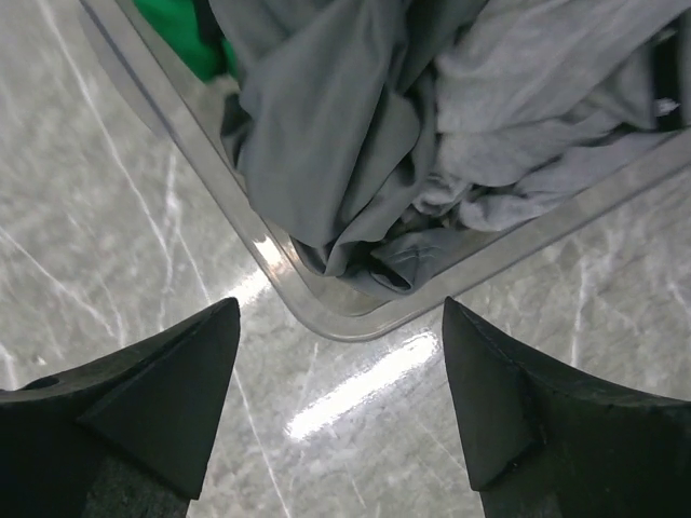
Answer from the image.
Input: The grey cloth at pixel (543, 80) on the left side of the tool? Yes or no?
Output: no
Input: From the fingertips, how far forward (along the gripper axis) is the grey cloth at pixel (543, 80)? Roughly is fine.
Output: 4 inches or so.
